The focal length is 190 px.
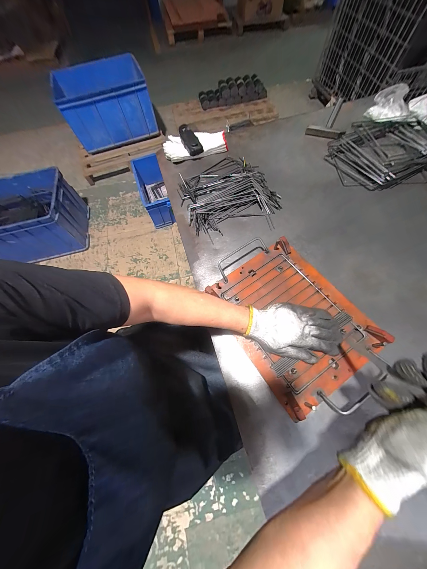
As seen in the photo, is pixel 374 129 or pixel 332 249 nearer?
pixel 332 249

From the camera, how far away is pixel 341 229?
1.622 ft

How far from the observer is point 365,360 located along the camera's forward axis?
0.35m

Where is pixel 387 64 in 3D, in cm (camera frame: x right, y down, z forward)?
(127.0, -160.6, 137.1)

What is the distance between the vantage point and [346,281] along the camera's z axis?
1.415 feet

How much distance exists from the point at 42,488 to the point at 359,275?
58.1 centimetres

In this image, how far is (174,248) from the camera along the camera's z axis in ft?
4.53

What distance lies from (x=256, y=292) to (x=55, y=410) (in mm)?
369

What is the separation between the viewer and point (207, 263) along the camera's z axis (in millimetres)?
490

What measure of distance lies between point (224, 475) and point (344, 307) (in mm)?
956

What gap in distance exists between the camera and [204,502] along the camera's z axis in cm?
81.4

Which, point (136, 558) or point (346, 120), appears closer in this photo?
point (136, 558)

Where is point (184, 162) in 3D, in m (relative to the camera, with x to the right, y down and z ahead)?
(-0.102, -0.423, 0.652)

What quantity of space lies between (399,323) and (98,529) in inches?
21.26

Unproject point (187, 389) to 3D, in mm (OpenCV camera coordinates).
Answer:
(-56, 230, 413)

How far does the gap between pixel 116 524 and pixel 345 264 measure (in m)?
0.56

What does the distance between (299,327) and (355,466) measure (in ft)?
0.61

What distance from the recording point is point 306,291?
42.3 cm

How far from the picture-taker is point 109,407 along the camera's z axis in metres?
0.20

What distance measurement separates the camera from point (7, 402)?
0.455ft

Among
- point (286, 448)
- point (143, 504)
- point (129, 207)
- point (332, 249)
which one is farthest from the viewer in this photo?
point (129, 207)

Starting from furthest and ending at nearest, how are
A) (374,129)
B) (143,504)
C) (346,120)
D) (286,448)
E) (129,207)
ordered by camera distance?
(129,207) → (346,120) → (374,129) → (286,448) → (143,504)

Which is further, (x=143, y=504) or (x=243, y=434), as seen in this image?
(x=243, y=434)
